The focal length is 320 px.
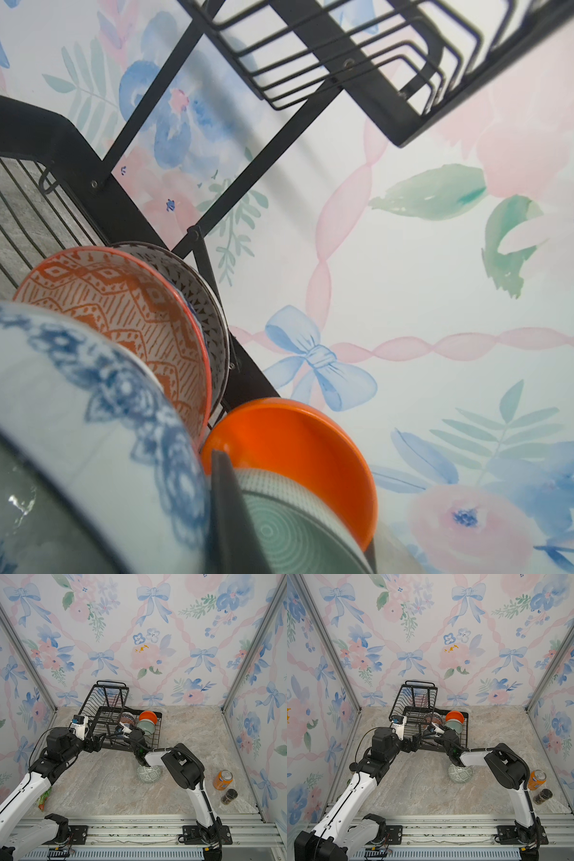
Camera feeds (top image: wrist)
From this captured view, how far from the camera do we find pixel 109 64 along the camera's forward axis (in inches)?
11.93

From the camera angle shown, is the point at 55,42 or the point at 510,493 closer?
the point at 55,42

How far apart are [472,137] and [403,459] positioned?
0.331m

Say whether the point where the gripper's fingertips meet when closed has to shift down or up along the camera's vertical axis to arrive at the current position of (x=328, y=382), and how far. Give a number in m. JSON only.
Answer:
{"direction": "down", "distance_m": 0.056}

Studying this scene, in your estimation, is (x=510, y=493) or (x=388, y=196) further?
(x=510, y=493)

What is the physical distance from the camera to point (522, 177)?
1.120ft

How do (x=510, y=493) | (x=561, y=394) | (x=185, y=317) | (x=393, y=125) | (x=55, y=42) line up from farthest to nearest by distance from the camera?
1. (x=510, y=493)
2. (x=561, y=394)
3. (x=55, y=42)
4. (x=393, y=125)
5. (x=185, y=317)

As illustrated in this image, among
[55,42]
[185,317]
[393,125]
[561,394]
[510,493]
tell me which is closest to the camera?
[185,317]

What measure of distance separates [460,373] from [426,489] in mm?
151

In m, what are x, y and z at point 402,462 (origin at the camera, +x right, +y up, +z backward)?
(0.128, -0.197, -0.439)

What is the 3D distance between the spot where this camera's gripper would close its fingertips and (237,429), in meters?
0.130

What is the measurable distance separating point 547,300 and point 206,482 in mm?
389

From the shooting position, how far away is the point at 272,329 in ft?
1.288

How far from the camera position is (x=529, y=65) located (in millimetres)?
316

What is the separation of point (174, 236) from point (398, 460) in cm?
37.0

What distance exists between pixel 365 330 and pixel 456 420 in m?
0.136

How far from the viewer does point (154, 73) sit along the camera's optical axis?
307 mm

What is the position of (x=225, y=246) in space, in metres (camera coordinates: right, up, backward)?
(-0.072, 0.042, -0.363)

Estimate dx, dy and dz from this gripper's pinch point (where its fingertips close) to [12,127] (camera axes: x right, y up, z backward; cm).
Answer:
(-17.7, 16.5, -10.7)

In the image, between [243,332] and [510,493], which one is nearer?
[243,332]

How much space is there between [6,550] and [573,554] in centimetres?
57.3

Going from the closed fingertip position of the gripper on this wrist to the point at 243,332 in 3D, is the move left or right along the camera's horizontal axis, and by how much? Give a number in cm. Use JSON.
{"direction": "left", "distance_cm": 2.9}

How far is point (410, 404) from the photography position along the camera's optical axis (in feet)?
1.362

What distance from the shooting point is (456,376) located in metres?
0.402

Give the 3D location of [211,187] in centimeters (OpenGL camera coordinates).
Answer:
(-8.4, 10.3, -34.3)

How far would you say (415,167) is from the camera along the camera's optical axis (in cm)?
33.9

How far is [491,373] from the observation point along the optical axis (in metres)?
0.399
